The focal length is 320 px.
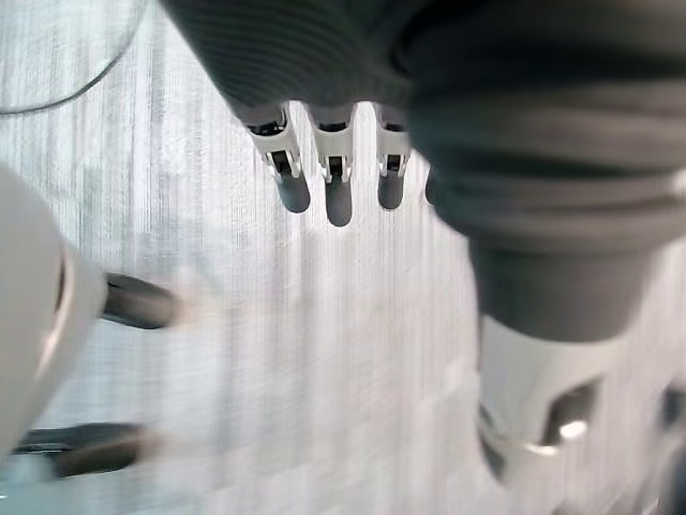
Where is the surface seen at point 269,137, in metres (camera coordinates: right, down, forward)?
(-0.031, -0.049, 0.123)

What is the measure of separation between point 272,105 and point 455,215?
62mm

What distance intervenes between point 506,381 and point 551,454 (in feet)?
0.10

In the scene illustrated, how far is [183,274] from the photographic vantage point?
0.51 m

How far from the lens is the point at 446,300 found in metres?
0.78

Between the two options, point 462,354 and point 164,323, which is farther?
point 462,354

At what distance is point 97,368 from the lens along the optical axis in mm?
457

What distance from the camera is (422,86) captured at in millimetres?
56

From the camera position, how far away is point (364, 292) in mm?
666

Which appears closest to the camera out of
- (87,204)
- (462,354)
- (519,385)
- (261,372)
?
(519,385)

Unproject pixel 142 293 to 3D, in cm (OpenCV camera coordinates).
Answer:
(-30.4, 3.8, 46.8)

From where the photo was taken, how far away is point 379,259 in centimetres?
68.4

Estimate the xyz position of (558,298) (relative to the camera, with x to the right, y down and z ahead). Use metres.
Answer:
(0.038, 0.006, 0.059)

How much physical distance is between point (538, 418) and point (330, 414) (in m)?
0.59

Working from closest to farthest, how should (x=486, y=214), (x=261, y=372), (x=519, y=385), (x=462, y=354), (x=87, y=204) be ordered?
(x=486, y=214) → (x=519, y=385) → (x=87, y=204) → (x=261, y=372) → (x=462, y=354)

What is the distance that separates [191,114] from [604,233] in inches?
23.85

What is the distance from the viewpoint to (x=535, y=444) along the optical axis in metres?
0.10

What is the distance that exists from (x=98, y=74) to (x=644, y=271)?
2.132 feet

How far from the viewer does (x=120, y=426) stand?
469mm

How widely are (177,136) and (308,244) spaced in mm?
271

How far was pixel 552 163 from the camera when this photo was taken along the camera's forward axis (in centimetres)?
5.2

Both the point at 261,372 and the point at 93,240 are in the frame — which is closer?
the point at 93,240

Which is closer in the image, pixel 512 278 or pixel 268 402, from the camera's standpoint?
pixel 512 278
